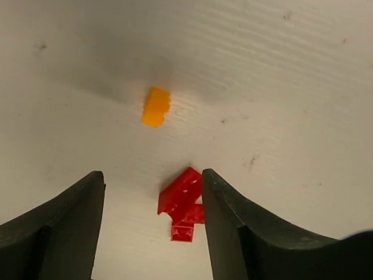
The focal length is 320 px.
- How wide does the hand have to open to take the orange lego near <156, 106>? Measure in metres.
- 0.014 m
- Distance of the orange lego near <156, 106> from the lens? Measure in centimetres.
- 17.0 cm
